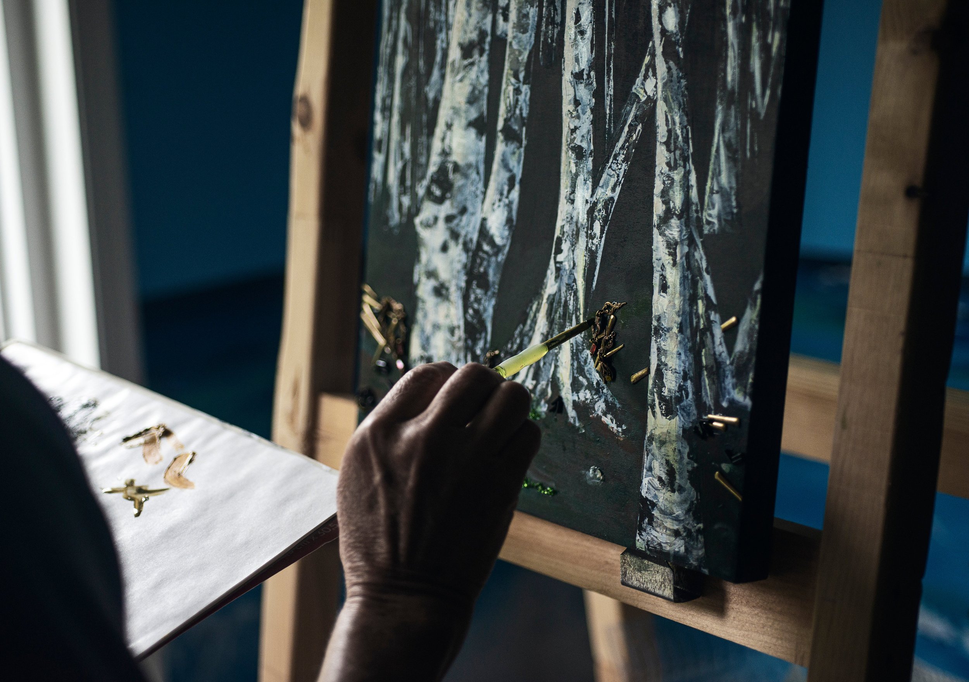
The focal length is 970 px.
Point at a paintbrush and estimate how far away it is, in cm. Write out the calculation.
Position in the image: (540, 350)
Endpoints: (498, 373), (594, 319)
Size in the image = sqrt((594 - 498)^2 + (373 - 319)^2) = 110 px
Physical size: about 8.0 cm
Distance from the camera = focal length * physical size / size in the image = 970 * 8.0 / 110 = 70.5 cm
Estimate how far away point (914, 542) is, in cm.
62.5
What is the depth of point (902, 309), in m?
0.593
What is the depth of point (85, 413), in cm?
82.2
